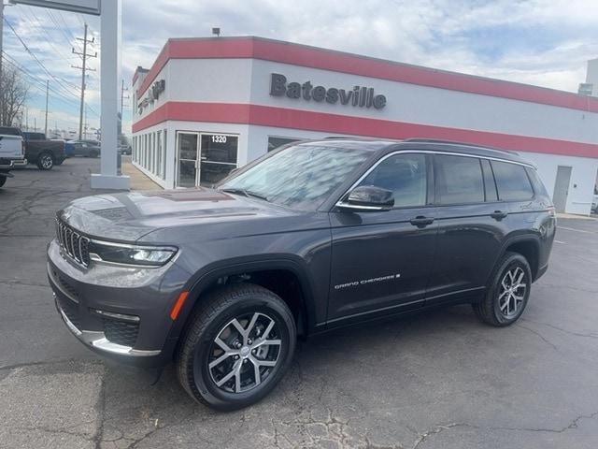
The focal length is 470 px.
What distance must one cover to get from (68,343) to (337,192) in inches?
102

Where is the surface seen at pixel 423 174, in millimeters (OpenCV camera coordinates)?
(1132, -454, 4301)

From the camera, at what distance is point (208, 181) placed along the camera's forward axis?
16109 millimetres

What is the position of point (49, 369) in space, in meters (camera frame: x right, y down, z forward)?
(-1.89, 1.10, 3.57)

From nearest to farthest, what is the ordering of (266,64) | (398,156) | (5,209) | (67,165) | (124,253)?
(124,253), (398,156), (5,209), (266,64), (67,165)

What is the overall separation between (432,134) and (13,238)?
1422 cm

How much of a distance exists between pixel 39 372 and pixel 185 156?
45.0 ft

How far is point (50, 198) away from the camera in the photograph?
1292 centimetres

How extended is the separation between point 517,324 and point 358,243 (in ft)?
9.46

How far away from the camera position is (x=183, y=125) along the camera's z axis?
16.3 meters

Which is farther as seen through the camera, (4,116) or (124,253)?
(4,116)

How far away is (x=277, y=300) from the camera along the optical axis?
3.30 metres

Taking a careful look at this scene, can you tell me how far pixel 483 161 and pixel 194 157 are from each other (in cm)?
1267

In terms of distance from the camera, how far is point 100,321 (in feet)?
9.50

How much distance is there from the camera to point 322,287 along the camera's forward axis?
11.5 ft

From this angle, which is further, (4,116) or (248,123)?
(4,116)

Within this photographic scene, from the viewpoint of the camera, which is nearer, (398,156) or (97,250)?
(97,250)

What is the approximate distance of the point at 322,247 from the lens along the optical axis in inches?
136

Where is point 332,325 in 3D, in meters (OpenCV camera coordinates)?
(0.26, 0.78, 3.68)

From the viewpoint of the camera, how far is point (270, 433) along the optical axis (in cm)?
301

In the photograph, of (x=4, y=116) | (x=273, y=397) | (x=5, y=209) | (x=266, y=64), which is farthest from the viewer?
(x=4, y=116)

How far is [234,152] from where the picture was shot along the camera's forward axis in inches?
609

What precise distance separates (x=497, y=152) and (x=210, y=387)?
3995mm
